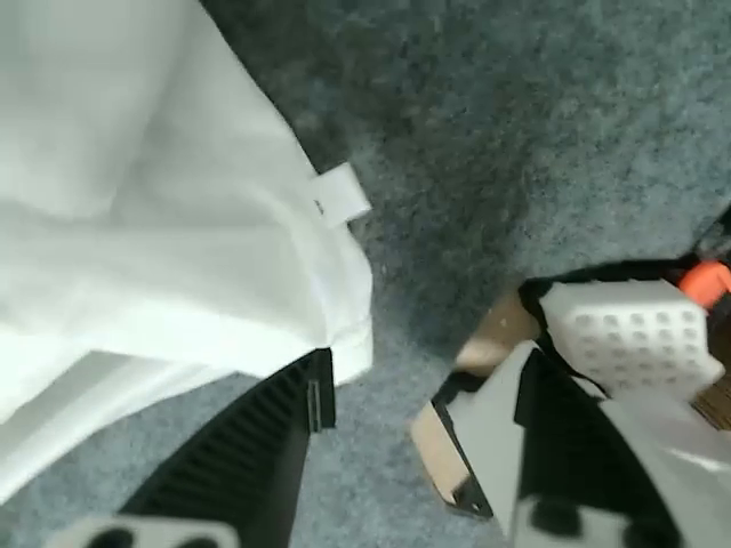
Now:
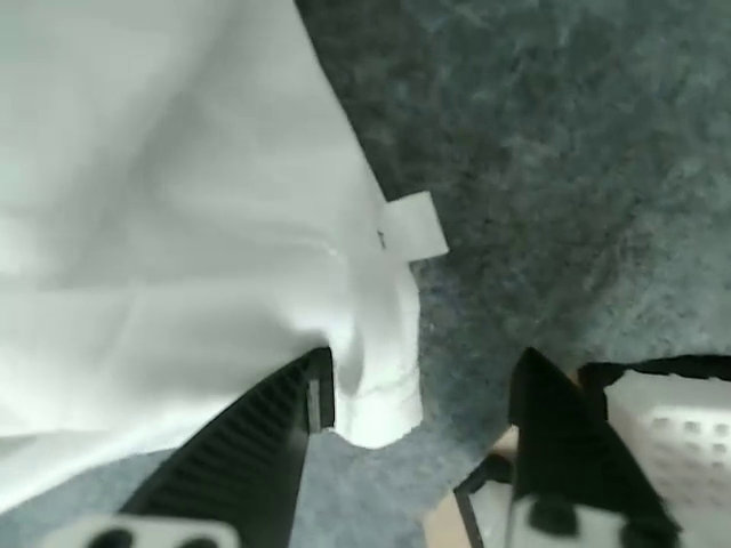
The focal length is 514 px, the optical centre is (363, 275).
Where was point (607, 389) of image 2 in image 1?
[541, 301]
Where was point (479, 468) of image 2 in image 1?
[448, 382]
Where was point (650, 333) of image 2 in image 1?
[567, 249]
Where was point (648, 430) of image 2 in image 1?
[573, 328]
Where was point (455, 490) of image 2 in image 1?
[432, 402]
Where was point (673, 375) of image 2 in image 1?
[595, 281]
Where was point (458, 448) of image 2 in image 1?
[426, 365]
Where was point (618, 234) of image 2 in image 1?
[520, 170]
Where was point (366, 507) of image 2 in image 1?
[359, 425]
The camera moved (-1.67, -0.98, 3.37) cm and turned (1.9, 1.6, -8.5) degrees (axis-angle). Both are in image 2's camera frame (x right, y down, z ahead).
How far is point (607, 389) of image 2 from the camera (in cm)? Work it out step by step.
In image 1: (541, 301)
Lens distortion: small
Corrected for the turn = (541, 301) rotated by (-1.9, -1.6, 8.5) degrees = (519, 343)
Parallax in x = 519 − 607 = -88 px
Pixels from centre = 519 − 363 = 156 px
Depth = (focal length × move right − pixels from centre × move ahead) / parallax = (514 × (-1.67) − 156 × 3.37) / (-88) = (-858.38 − 525.72) / (-88) = -1384.1 / (-88) = 15.7 cm
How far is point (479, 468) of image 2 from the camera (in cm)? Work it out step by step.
In image 1: (448, 382)
Lens distortion: small
Corrected for the turn = (448, 382) rotated by (-1.9, -1.6, 8.5) degrees = (416, 410)
Parallax in x = 416 − 479 = -63 px
Pixels from centre = 416 − 363 = 53 px
Depth = (focal length × move right − pixels from centre × move ahead) / parallax = (514 × (-1.67) − 53 × 3.37) / (-63) = (-858.38 − 178.61) / (-63) = -1036.99 / (-63) = 16.5 cm
